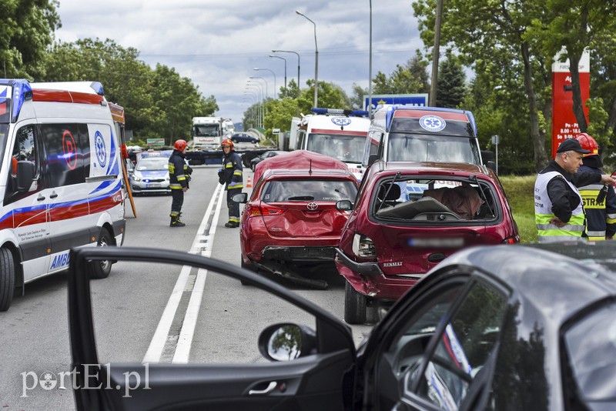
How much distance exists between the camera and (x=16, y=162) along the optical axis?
30.4ft

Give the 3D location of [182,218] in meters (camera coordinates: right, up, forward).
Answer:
(-3.24, -0.33, 21.77)

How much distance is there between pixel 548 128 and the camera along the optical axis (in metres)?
43.5

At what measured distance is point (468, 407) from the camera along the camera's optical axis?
213 centimetres

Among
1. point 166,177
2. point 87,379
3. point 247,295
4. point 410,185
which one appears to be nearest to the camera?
point 87,379

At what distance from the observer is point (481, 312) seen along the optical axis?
2.27 meters

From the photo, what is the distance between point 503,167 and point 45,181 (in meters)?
37.0

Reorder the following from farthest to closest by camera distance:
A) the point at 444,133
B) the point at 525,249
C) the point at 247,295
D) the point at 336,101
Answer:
the point at 336,101 > the point at 444,133 > the point at 247,295 > the point at 525,249

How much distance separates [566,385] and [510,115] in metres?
41.8

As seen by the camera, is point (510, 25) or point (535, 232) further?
point (510, 25)

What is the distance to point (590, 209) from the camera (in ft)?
30.1

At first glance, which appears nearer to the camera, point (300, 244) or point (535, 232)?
point (300, 244)

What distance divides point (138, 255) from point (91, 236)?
8756 millimetres

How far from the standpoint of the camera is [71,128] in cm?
1073

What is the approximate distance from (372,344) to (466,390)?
0.75 m

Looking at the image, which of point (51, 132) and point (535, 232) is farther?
point (535, 232)

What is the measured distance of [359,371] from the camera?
9.37 feet

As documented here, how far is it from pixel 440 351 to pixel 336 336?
15.1 inches

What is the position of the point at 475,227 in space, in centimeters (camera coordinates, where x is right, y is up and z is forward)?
(154, -20, 770)

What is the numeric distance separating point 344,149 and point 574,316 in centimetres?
2171

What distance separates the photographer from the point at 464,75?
76000 mm

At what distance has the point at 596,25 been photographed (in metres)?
15.9

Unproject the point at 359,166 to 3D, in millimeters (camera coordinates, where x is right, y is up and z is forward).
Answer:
(1359, 1032, 22297)
